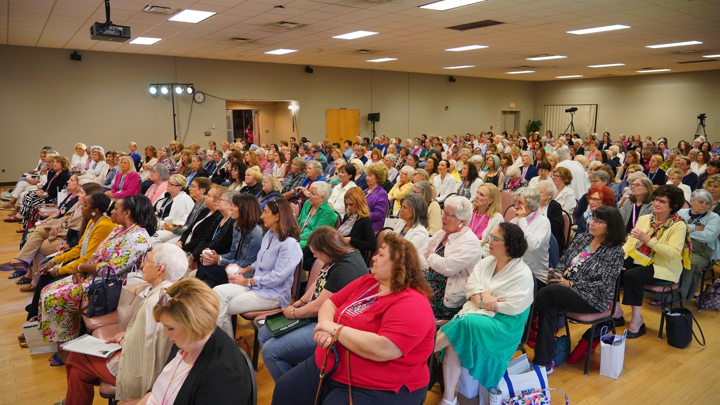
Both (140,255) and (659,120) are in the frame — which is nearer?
(140,255)

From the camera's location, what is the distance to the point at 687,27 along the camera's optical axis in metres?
7.97

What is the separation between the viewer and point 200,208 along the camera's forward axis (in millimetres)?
4930

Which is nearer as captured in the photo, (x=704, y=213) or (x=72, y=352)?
(x=72, y=352)

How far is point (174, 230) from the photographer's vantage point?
496 centimetres

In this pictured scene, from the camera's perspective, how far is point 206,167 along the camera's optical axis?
952 centimetres

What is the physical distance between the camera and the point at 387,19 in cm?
742

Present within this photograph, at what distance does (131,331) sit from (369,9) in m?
5.65

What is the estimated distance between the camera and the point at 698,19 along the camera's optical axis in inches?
286

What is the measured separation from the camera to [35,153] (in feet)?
38.5

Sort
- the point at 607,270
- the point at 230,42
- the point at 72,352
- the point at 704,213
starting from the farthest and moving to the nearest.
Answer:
the point at 230,42
the point at 704,213
the point at 607,270
the point at 72,352

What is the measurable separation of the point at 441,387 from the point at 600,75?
1893 cm

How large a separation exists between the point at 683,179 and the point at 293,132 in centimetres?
1187

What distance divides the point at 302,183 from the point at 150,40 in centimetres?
547

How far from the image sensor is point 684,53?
11.6m

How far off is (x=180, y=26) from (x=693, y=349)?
330 inches

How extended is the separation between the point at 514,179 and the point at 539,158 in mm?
1849

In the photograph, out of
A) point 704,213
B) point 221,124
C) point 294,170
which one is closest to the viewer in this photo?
point 704,213

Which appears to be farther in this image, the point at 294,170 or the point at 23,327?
the point at 294,170

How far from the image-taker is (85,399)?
2531 millimetres

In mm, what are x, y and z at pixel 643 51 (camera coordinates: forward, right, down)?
(11094, 6749, -3598)

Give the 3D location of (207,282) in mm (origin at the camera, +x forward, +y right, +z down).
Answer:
(3621, -1185, 618)

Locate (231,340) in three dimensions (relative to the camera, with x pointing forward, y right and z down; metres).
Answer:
(1.92, -0.53, 0.57)
